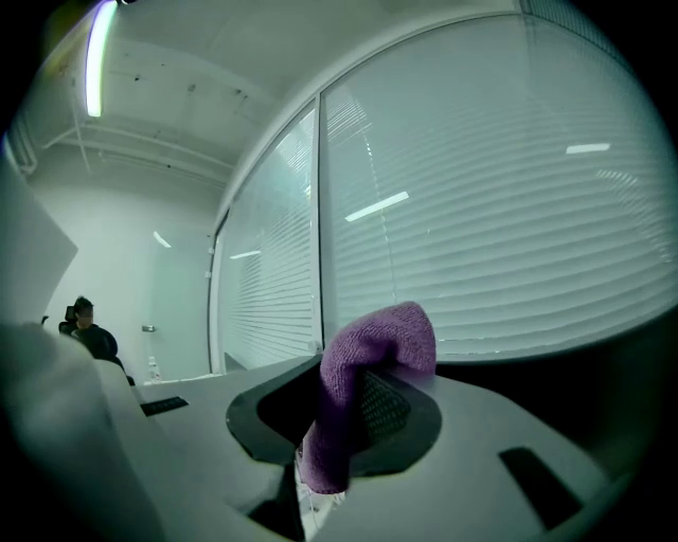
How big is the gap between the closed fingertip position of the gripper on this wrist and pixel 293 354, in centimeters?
35.7

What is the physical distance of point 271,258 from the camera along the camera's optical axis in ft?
1.84

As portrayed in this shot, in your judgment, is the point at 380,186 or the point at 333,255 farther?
the point at 333,255

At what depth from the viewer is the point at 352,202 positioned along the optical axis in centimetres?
35.4

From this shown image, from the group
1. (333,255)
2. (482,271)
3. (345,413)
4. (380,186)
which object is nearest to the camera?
(345,413)

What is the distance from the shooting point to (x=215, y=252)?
1.81 metres

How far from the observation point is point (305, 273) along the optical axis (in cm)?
41.6

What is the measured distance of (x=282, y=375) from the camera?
69 millimetres

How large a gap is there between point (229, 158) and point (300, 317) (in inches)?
107.73

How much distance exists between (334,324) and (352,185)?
33.0 centimetres

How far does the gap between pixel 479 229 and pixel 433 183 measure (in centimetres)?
11.3

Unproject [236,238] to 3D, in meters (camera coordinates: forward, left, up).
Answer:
(0.962, 0.690, 0.249)

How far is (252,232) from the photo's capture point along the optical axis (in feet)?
2.47

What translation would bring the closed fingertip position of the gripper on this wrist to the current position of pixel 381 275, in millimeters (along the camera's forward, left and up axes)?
(179, -85, 52)

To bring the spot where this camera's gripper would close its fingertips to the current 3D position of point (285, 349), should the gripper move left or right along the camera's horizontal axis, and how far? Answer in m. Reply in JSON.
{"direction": "left", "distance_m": 0.148}

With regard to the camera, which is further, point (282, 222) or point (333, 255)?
point (282, 222)

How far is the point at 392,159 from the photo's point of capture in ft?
0.97

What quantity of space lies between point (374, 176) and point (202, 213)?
101.39 inches

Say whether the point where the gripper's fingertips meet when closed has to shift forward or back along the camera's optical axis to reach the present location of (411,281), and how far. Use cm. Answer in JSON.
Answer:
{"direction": "forward", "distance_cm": 14.3}

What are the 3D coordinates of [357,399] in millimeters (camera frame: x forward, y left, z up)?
(85, -12, -77)

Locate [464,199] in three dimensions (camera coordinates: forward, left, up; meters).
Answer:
(0.201, -0.199, 0.121)

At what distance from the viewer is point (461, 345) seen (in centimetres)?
18.6

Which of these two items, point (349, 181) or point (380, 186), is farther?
point (349, 181)

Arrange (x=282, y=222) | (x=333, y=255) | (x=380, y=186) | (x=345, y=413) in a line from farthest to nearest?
(x=282, y=222), (x=333, y=255), (x=380, y=186), (x=345, y=413)

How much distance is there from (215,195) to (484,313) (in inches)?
117.44

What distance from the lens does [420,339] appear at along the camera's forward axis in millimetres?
81

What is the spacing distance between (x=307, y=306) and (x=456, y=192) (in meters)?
0.39
